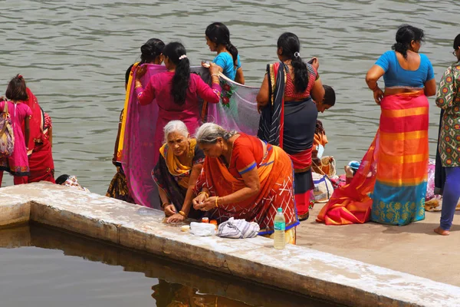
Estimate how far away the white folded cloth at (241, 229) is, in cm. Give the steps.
Opposite edges: (218, 226), (259, 231)
Real span: about 30.8 cm
Span in pixels = sqrt((259 - 218)^2 + (231 - 226)^2) = 41 px
Focal length: about 1910 px
Depth = focal length * real span / span in pixels = 1910 * 30.8 / 41 = 1434.8 cm
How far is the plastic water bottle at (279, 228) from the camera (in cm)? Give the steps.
Opposite edges: (279, 207), (279, 249)
Real span: about 29.7 cm
Span in pixels = 249 - 207 = 42 px
Depth = focal length * real span / span in pixels = 1910 * 29.7 / 42 = 1350.6 cm
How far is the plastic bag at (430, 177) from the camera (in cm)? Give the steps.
Opposite edges: (433, 159), (430, 199)
Real span: about 37.4 cm
Span in pixels = sqrt((433 - 430)^2 + (199 - 159)^2) = 40 px
Depth = focal length * real span / span in pixels = 1910 * 37.4 / 40 = 1785.8 cm
